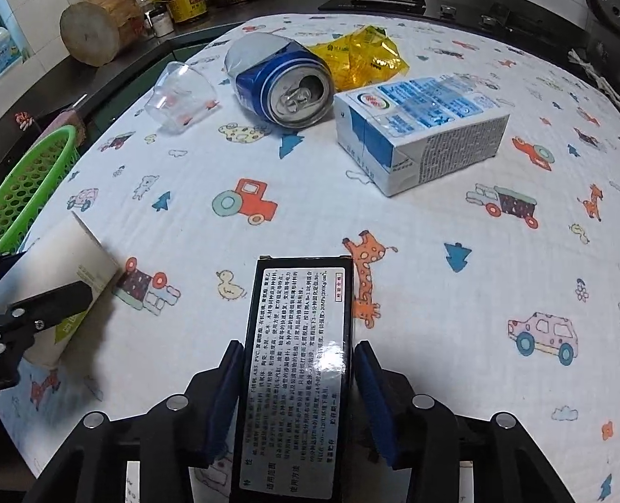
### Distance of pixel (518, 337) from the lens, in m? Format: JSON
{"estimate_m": 0.117}

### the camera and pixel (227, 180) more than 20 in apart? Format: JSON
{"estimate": false}

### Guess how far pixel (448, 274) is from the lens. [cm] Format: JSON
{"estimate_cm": 14.0}

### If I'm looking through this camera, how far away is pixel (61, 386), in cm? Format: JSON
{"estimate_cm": 12.6}

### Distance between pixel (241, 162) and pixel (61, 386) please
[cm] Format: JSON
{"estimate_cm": 20.8}

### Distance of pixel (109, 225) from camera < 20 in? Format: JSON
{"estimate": true}

